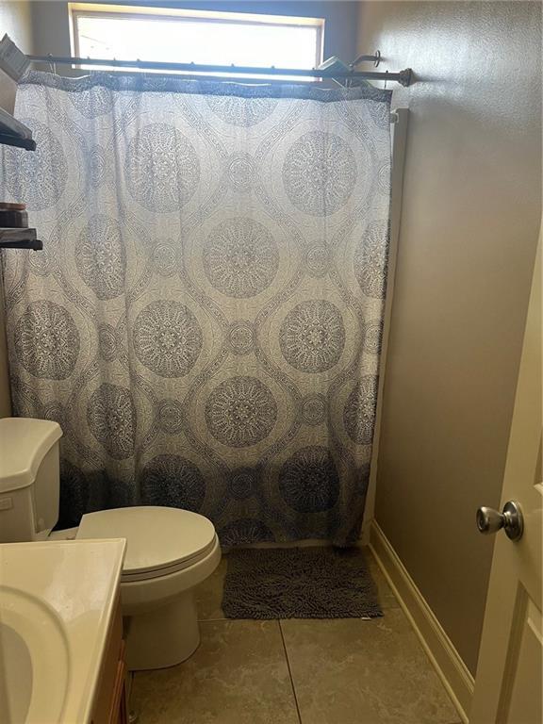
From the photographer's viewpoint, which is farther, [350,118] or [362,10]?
[362,10]

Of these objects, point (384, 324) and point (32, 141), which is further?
point (384, 324)

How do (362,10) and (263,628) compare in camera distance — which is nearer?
(263,628)

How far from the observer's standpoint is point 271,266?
2.05 m

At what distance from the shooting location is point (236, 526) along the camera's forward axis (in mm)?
2336

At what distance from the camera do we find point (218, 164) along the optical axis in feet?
6.42

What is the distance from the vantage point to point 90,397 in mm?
2105

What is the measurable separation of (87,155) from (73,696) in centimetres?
172

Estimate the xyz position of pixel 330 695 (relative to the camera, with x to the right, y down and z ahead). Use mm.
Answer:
(183, 1036, 1653)

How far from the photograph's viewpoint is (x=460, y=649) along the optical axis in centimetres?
160

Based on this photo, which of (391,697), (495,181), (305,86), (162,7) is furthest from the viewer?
(162,7)

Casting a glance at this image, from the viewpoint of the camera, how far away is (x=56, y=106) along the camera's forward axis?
1.86 meters

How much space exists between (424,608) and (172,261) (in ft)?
5.06

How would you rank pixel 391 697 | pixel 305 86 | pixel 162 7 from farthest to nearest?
pixel 162 7
pixel 305 86
pixel 391 697

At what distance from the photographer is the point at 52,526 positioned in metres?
1.73

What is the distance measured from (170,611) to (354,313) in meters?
1.27

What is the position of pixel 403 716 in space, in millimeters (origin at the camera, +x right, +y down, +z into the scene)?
(394, 1056, 1583)

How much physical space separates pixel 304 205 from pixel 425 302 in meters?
0.59

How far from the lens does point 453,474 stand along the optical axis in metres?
1.64

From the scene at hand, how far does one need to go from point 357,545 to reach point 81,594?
5.55 feet

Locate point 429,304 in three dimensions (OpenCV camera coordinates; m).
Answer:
(0.53, -0.20, 1.80)

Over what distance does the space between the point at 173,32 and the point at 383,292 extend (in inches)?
61.9

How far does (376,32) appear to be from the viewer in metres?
2.21
